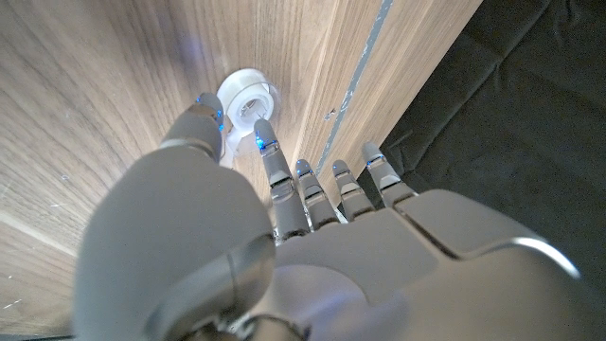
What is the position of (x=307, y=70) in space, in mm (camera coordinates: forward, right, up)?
(224, 9, 103)

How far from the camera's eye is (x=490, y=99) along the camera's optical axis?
1.343 ft

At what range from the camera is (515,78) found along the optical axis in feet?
1.221

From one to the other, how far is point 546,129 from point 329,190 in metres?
0.439

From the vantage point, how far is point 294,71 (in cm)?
21.4

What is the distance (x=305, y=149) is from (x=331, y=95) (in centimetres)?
9.4

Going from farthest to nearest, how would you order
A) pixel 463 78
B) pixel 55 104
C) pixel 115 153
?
pixel 463 78
pixel 115 153
pixel 55 104

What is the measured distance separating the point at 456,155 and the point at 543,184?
14.5 cm

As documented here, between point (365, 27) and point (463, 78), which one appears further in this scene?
point (463, 78)

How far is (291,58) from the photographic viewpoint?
200mm

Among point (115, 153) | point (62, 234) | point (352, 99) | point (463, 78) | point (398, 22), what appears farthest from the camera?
point (463, 78)

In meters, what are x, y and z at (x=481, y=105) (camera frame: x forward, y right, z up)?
(0.425, 0.368, 0.130)

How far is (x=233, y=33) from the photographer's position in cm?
15.4

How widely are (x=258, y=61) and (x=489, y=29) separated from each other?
44.9 cm

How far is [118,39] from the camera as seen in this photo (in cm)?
12.0

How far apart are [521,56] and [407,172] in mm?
319

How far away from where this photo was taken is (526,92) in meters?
0.367

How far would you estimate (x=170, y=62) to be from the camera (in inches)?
5.65

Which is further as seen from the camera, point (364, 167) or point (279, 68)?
point (364, 167)

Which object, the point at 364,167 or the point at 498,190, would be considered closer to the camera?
the point at 498,190

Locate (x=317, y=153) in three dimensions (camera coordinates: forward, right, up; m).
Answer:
(0.393, 0.036, 0.038)

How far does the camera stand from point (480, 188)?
1.564 ft

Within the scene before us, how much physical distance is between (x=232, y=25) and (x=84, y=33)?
82mm
